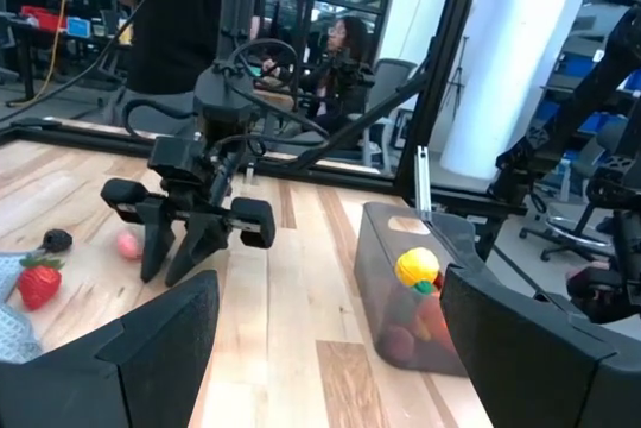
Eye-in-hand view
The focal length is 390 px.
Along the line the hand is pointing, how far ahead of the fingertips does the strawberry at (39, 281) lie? ~0.191 meters
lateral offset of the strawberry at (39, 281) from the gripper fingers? 0.228 meters left
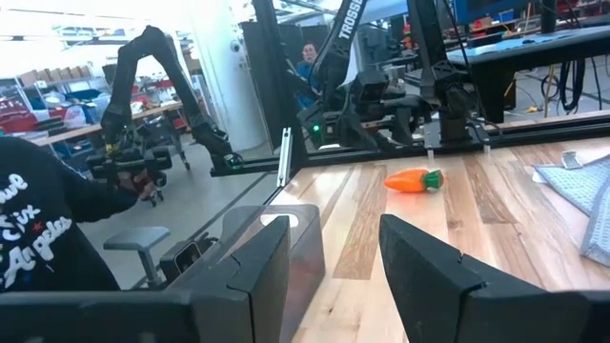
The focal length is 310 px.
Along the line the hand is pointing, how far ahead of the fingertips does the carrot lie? ~0.375 meters
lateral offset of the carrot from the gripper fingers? 0.166 meters right
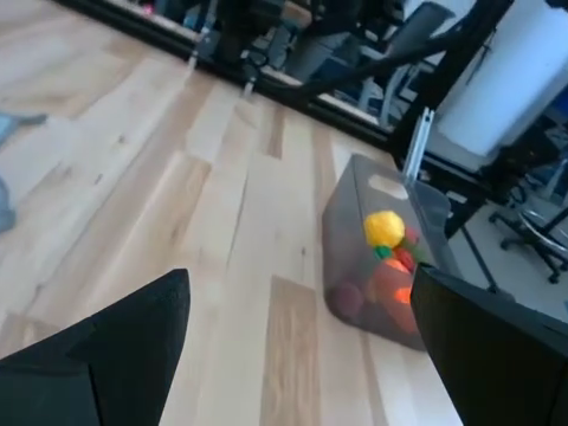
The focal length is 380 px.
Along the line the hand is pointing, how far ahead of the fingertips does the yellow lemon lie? ~0.311 meters
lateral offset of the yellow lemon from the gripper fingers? 0.126 meters right
